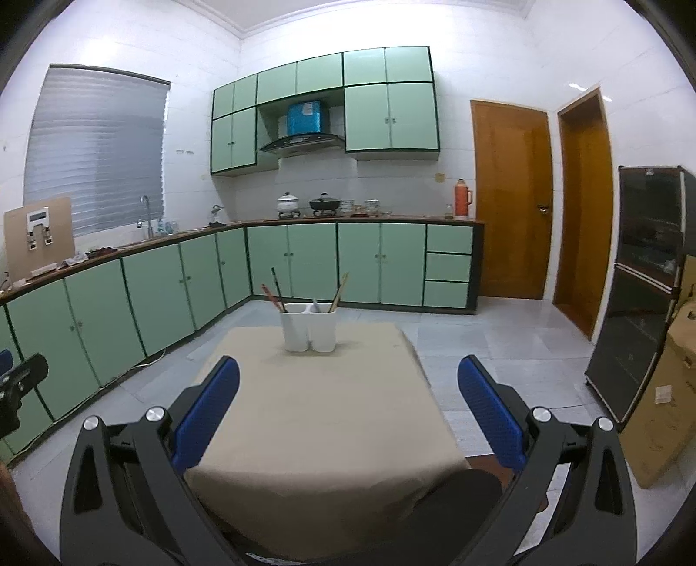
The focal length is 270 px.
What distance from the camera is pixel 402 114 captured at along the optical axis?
1.850 meters

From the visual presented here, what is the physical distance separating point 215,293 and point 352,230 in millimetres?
1276

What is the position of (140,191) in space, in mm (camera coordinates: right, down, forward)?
(-1797, -805, 1668)

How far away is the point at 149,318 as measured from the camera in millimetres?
1408

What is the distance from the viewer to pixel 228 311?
2.284 metres

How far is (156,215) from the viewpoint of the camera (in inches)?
74.32

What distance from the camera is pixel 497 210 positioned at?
227.2 cm

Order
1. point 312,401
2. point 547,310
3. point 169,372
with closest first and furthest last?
point 312,401 → point 169,372 → point 547,310

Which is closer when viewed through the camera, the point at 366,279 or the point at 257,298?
the point at 366,279

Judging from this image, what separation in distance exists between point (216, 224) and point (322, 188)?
113.9cm

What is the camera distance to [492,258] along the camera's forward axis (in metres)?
2.424

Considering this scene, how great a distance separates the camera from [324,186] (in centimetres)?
265.8

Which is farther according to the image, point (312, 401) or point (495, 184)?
point (495, 184)

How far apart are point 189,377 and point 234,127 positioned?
239.8 centimetres

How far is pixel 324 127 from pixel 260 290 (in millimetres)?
1752

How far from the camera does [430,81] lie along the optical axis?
1.684 meters

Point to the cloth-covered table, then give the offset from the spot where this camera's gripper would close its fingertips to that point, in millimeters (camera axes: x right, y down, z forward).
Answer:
(322, 418), offset (-55, 227, 353)

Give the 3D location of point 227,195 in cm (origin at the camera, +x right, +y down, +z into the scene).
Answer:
(-144.7, -107.2, 282.1)
